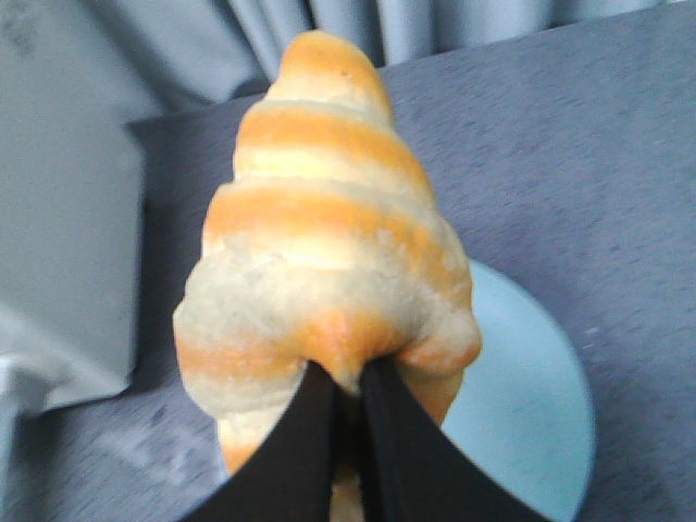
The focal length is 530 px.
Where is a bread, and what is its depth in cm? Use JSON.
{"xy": [332, 265], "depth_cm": 10.7}
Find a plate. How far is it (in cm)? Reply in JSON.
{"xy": [520, 418], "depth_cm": 30.1}
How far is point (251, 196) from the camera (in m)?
0.12
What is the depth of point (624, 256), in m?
0.35
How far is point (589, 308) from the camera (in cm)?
33.6
